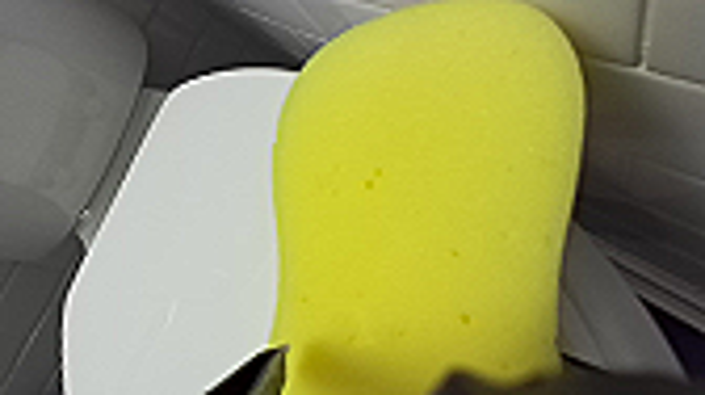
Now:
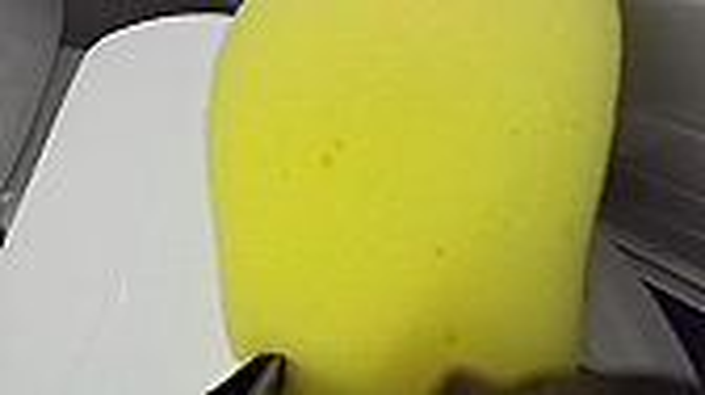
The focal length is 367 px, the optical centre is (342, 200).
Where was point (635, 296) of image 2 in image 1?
[633, 311]
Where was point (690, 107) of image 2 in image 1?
[674, 151]
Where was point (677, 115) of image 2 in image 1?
[667, 157]
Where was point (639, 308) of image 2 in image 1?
[637, 323]
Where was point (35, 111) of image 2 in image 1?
[132, 145]
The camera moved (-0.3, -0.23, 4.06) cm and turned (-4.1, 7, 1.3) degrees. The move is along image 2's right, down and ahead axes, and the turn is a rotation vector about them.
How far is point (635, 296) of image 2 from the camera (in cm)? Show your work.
Match in image 1: (633, 311)
Lens distortion: small
Without the rotation = (633, 311) rotated by (4.1, -7, -1.3) degrees = (564, 270)
Disparity in x = 564 - 635 = -71 px
Pixels from centre = 564 - 342 = 222 px
Depth = (focal length * move right - pixels from centre * move ahead) / disparity = (367 * (-0.3) - 222 * 4.06) / (-71) = (-110.1 - 901.32) / (-71) = -1011.42 / (-71) = 14.2 cm
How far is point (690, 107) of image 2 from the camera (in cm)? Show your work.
Match in image 1: (674, 151)
Lens distortion: small
Without the rotation = (674, 151) rotated by (4.1, -7, -1.3) degrees = (602, 123)
Disparity in x = 602 - 690 = -88 px
Pixels from centre = 602 - 342 = 260 px
Depth = (focal length * move right - pixels from centre * move ahead) / disparity = (367 * (-0.3) - 260 * 4.06) / (-88) = (-110.1 - 1055.6) / (-88) = -1165.7 / (-88) = 13.2 cm
